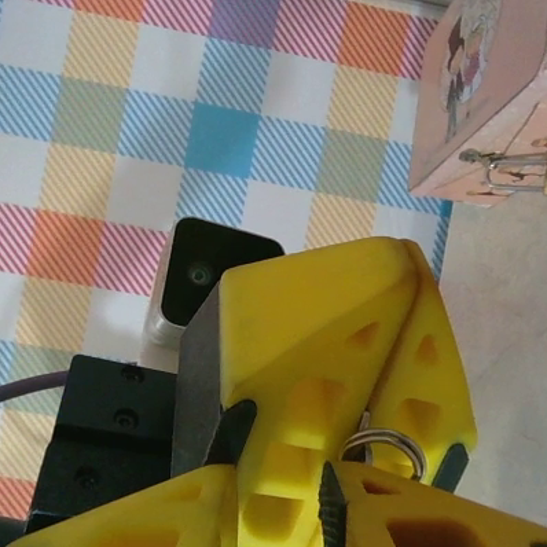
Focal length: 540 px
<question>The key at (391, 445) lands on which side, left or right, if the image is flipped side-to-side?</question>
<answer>left</answer>
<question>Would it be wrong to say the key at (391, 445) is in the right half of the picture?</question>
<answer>no</answer>
